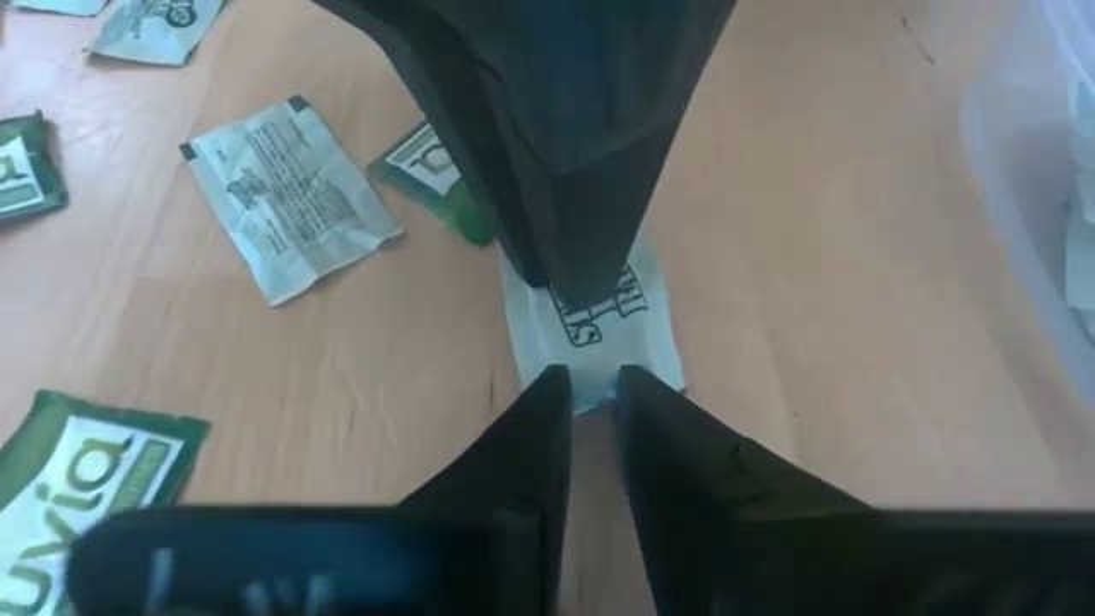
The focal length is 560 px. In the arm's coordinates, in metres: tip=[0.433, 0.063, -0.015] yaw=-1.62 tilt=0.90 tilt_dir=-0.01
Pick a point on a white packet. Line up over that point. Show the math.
White packet: pixel (301, 214)
Spot straight below the gripper: (602, 401)
Error right in the image ≈ -0.070 m
Error up in the image ≈ 0.049 m
Image right, in the arm's axes = (cos(yaw), sin(yaw)) = (cos(-1.62), sin(-1.62)) = (-0.049, -0.999)
Image up, in the arm's axes = (-sin(yaw), cos(yaw)) = (0.999, -0.049)
Move = error right × image right + error up × image up = -0.070 × (-0.049, -0.999) + 0.049 × (0.999, -0.049) = (0.052, 0.068) m
New position = tip + move = (0.433, 0.063) + (0.052, 0.068) = (0.485, 0.131) m
Length of the move = √(0.052² + 0.068²) = 0.086 m
Lined up to begin with (within 0.02 m)? 0.086 ≥ 0.02, so no
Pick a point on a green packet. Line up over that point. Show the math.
Green packet: pixel (416, 168)
Spot straight below the gripper: (602, 401)
Error right in the image ≈ -0.043 m
Error up in the image ≈ 0.060 m
Image right, in the arm's axes = (cos(yaw), sin(yaw)) = (cos(-1.62), sin(-1.62)) = (-0.049, -0.999)
Image up, in the arm's axes = (-sin(yaw), cos(yaw)) = (0.999, -0.049)
Move = error right × image right + error up × image up = -0.043 × (-0.049, -0.999) + 0.060 × (0.999, -0.049) = (0.062, 0.040) m
New position = tip + move = (0.433, 0.063) + (0.062, 0.040) = (0.495, 0.103) m
Length of the move = √(0.062² + 0.040²) = 0.074 m
Lined up to begin with (within 0.02 m)? 0.074 ≥ 0.02, so no
